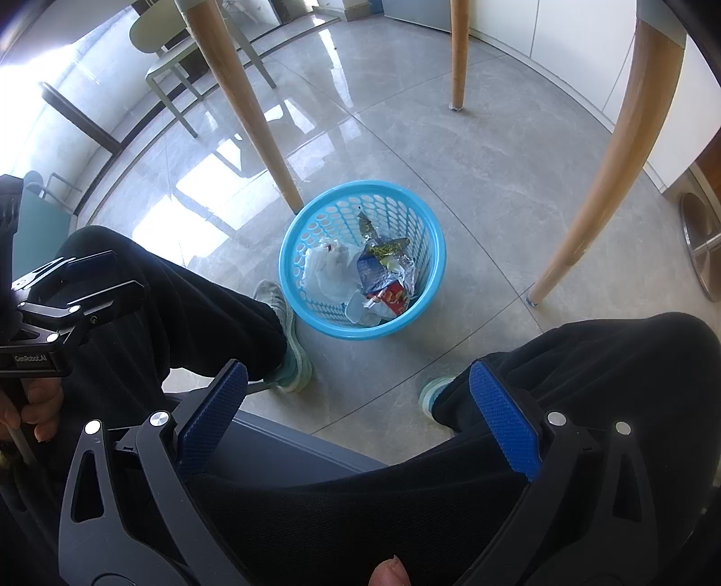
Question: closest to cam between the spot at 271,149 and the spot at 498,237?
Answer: the spot at 271,149

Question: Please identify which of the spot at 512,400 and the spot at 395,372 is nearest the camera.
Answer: the spot at 512,400

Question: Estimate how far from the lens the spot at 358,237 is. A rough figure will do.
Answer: 618mm

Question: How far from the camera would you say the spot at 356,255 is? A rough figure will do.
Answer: 557mm

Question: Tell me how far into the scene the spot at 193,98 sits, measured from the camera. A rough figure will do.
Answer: 1204mm

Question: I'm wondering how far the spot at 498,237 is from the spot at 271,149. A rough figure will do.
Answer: 570mm

